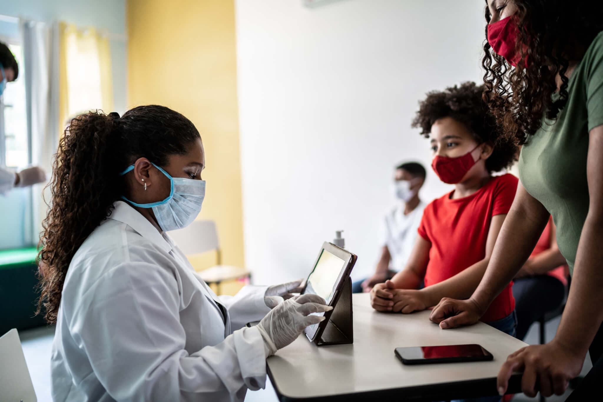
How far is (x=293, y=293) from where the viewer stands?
152 centimetres

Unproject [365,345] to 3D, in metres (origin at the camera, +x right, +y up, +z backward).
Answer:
(0.15, -0.33, -1.04)

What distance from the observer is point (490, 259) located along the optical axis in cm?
122

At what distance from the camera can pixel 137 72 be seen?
5141 mm

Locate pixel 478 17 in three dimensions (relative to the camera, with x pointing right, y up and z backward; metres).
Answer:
(1.00, 1.04, -2.57)

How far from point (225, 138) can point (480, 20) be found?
2.45 m

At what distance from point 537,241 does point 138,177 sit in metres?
1.05

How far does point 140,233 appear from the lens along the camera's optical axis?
3.80 ft

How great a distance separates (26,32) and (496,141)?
15.4ft

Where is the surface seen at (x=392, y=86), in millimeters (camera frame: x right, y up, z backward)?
(600, 758, -3004)

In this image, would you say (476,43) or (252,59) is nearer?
(476,43)

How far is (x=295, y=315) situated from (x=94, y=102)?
4.51 metres

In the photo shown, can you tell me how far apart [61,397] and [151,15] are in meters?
4.62

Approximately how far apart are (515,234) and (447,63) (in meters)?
1.81

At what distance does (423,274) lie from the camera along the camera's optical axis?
5.52 ft

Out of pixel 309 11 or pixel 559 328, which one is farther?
pixel 309 11

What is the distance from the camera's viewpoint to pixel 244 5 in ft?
13.1

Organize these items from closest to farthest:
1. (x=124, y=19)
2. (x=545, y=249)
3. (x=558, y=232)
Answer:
(x=558, y=232)
(x=545, y=249)
(x=124, y=19)

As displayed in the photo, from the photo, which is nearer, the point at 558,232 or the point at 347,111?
the point at 558,232

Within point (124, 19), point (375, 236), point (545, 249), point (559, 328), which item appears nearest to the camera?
point (559, 328)

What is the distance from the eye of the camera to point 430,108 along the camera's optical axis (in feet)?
5.55

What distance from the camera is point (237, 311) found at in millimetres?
1452

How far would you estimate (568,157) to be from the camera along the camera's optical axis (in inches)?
35.1
